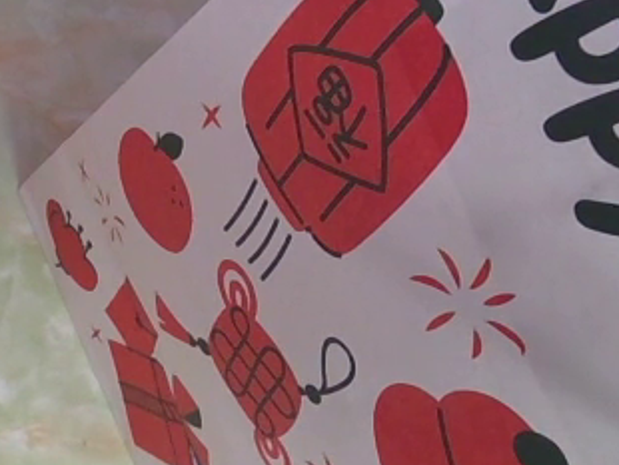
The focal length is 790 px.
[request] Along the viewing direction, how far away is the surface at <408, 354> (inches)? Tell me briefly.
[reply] The distance from the camera to the surface at <408, 354> is 6.6 in.
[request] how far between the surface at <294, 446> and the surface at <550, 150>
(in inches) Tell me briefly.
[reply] distance from the surface at <294, 446> to the surface at <550, 150> is roughly 4.6 in
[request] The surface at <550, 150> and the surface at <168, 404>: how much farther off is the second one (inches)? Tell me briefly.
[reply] Measured from the camera, the surface at <168, 404> sits behind the surface at <550, 150> by 5.4 in.
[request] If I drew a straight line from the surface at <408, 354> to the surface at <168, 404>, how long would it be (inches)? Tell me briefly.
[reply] Measured in 3D, the distance from the surface at <408, 354> to the surface at <168, 404> is 4.9 in.
